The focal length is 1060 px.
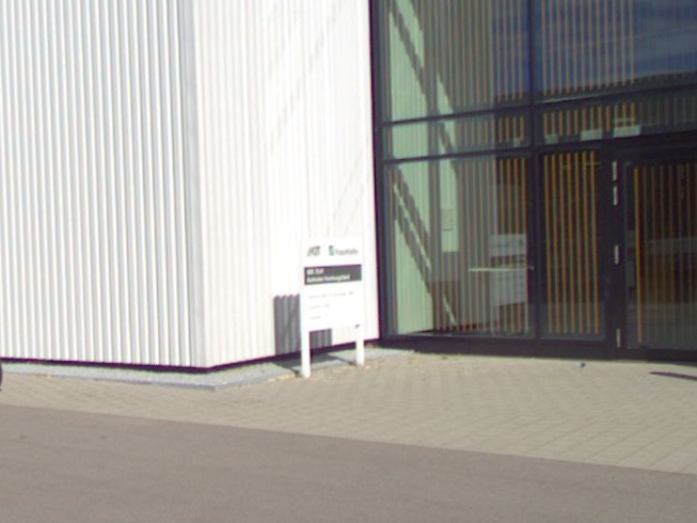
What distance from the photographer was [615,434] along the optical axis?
843cm

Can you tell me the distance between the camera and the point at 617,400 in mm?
10205

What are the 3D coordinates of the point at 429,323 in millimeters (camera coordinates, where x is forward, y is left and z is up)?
(16295, -1124, -899)

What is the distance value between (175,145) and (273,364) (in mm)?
2902

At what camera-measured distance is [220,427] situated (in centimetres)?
890

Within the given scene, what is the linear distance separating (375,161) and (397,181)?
638 mm

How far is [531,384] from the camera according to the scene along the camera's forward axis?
11315 millimetres

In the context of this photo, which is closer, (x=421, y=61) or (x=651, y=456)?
(x=651, y=456)

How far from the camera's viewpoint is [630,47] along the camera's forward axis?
1321 centimetres

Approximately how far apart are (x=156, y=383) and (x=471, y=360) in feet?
14.0

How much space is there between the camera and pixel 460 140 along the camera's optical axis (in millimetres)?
17276

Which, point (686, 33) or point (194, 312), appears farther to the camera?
point (686, 33)

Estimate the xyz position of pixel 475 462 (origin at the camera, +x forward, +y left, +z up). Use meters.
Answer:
(7.44, -0.81, -1.30)

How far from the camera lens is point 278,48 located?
513 inches

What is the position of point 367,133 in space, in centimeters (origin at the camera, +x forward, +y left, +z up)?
(1482, -21, 166)

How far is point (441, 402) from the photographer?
400 inches

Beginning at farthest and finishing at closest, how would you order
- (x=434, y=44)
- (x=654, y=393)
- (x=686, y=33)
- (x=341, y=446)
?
(x=434, y=44), (x=686, y=33), (x=654, y=393), (x=341, y=446)

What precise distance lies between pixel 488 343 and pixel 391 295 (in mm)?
1648

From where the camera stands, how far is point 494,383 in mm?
11487

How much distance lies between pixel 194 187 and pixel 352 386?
105 inches

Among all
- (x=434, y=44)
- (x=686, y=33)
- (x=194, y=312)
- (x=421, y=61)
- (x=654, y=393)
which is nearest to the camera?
(x=654, y=393)

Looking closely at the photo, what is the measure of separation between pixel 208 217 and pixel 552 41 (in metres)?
4.85

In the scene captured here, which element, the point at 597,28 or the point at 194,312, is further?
the point at 597,28
